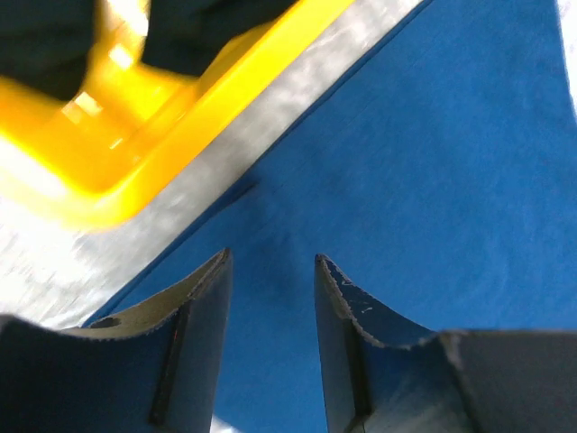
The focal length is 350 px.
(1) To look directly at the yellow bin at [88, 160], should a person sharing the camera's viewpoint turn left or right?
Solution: Left.
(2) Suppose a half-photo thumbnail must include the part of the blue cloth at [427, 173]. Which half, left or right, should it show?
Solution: Right.
